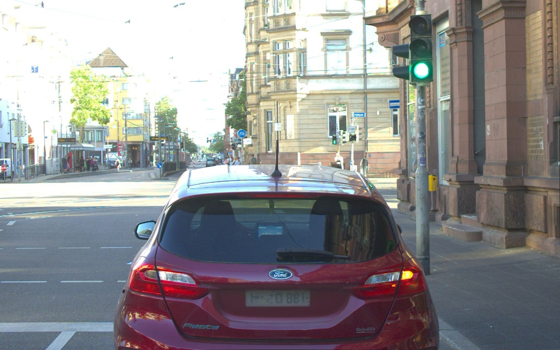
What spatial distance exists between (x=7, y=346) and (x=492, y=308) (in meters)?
4.41

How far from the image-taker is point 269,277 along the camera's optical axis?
15.4ft

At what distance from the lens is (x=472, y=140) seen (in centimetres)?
1716

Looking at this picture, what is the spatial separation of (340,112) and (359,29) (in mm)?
5323

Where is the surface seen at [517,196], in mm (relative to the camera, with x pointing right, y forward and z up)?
(3427, 14292, -350)

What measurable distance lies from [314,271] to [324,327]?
27cm

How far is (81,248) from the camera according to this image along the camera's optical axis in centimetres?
1631

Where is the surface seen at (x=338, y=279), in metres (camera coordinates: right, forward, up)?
(0.28, 4.69, -0.50)

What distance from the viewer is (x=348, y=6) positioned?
62428 mm

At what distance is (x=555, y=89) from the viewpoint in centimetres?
1344

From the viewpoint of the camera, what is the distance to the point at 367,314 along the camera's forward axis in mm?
4699

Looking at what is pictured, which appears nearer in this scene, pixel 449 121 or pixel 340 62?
pixel 449 121

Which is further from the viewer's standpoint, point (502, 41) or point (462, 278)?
point (502, 41)

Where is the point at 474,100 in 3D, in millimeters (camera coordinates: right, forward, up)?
(3362, 17088, 1207)

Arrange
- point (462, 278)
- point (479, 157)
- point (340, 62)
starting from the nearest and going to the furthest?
point (462, 278)
point (479, 157)
point (340, 62)

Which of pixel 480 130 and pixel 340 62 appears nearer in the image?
pixel 480 130

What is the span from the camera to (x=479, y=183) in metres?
17.0

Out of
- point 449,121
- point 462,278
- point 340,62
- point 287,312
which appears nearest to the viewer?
point 287,312

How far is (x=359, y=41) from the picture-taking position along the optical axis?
62.3 m

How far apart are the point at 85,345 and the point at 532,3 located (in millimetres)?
8862

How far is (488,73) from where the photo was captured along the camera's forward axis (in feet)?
56.3

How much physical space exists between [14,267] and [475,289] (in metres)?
6.41

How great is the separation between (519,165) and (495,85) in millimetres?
1591
